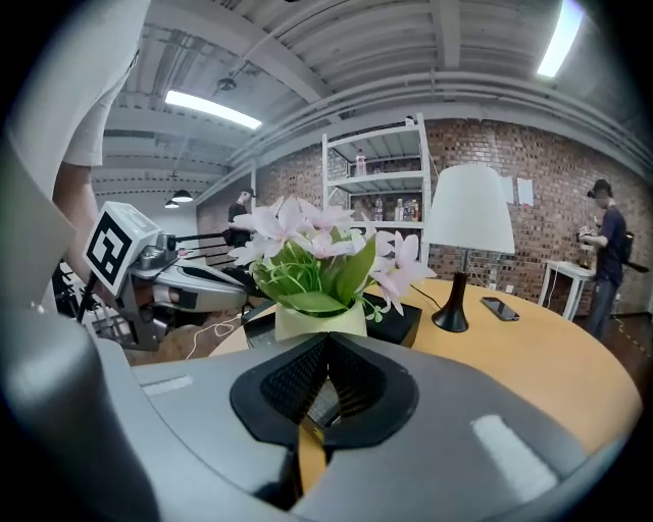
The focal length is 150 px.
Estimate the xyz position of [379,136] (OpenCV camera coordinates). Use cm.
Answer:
(44.3, -109.5, 113.8)

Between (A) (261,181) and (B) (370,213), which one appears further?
(A) (261,181)

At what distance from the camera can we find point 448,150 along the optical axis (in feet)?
4.135

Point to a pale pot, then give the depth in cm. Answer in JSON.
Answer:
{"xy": [320, 323], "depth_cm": 14.9}

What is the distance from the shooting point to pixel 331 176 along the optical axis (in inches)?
81.33

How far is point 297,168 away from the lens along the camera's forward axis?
93.73 inches

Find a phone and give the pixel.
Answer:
[499, 307]

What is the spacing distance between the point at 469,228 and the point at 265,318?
0.403 metres

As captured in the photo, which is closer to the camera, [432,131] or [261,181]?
[432,131]

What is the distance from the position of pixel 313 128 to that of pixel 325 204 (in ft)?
5.645

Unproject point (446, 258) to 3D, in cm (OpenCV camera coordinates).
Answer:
(132.0, 0.6, 150.5)

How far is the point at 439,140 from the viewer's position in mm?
1281

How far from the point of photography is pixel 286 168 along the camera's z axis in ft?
8.232

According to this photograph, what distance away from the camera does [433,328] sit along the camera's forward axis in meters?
0.310

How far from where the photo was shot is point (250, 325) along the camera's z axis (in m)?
0.231

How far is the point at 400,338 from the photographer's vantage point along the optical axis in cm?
18.8

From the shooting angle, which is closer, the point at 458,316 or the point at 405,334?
the point at 405,334

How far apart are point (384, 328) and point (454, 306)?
229 mm

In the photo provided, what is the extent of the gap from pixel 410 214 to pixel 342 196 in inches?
40.86
